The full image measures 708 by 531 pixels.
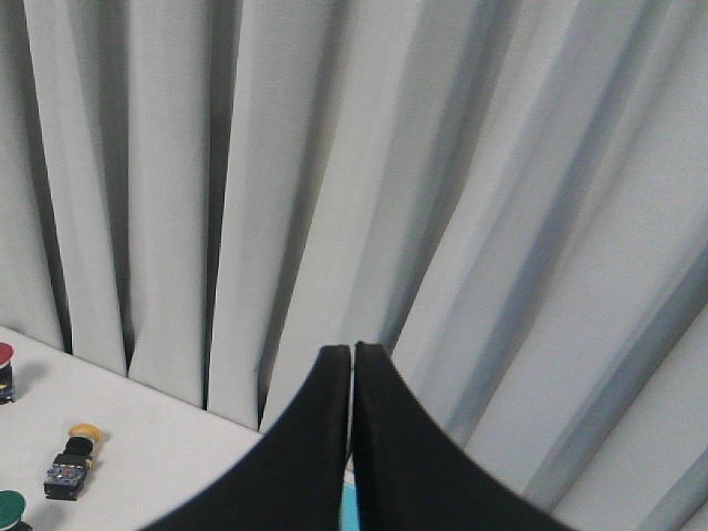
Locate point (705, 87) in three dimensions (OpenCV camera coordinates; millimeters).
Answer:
(256, -119, 396)

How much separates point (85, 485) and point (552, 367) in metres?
0.53

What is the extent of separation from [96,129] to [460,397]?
48.9 centimetres

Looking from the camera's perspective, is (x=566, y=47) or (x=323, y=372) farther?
(x=566, y=47)

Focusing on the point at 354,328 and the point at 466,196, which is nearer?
the point at 466,196

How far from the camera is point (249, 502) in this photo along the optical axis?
60 millimetres

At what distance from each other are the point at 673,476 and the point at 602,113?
1.189 ft

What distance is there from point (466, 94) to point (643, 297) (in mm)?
232

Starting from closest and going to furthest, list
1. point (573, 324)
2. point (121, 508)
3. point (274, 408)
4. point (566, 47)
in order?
point (566, 47) → point (573, 324) → point (121, 508) → point (274, 408)

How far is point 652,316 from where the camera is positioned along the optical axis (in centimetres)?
49.8

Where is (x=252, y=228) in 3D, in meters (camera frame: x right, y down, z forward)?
(-0.100, -0.025, 0.559)

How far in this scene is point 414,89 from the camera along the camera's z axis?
447 millimetres

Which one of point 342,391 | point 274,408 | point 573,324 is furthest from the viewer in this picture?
point 274,408

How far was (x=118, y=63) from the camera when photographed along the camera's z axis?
56.1 cm

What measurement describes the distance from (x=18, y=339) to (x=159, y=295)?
29.5 centimetres

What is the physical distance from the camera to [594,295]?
1.597ft

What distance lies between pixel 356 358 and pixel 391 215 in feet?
1.36

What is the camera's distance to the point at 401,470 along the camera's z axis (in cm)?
6.9

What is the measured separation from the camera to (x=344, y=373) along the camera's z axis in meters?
0.10

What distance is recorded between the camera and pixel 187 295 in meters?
0.64

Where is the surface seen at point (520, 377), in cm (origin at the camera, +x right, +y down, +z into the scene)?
(17.1, 12.6, 55.1)

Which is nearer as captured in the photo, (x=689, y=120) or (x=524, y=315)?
(x=689, y=120)

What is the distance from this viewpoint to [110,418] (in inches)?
27.93
